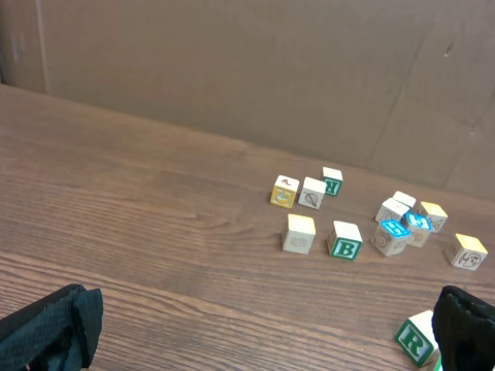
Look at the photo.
what sideways move puts the gripper in line with the blue-edged cube at (392, 235)? Round it.
Answer: 17 cm right
What is the remaining forward travel for the fingers to reach the blue-edged cube at (392, 235)? Round it.
Answer: 27 cm
